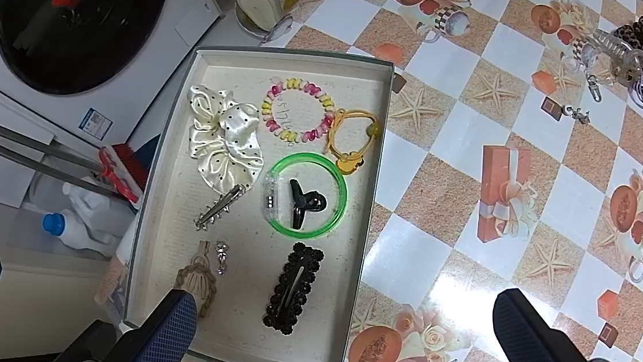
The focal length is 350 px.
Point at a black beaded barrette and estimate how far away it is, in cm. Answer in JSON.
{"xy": [294, 286], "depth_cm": 29.5}
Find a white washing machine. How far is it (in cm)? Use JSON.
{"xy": [103, 20], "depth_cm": 64.4}
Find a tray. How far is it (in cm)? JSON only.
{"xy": [230, 335], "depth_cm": 29.8}
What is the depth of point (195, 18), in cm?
94.8
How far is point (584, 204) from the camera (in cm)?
30.1
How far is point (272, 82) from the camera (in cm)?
34.8
